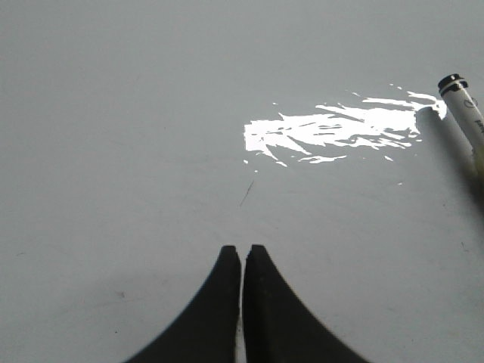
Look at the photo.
I need to know whether the bare board at (151, 151) is less than 3 inches from the hand's fingertips.
No

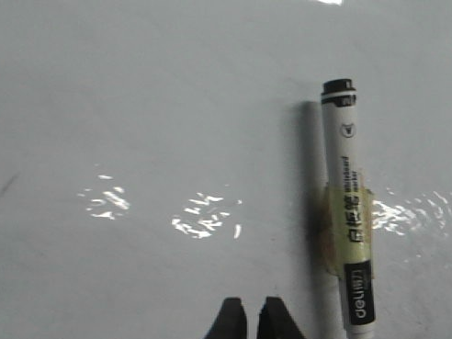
I need to know whether the marker at (351, 231) is less than 5.2 inches from the hand's fingertips.
Yes

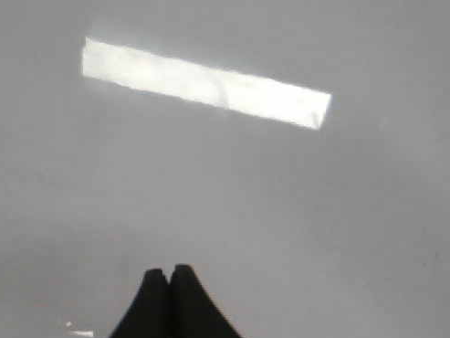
I need to know whether the board at (10, 199) is less than 9.9 inches from the hand's fingertips.
Yes

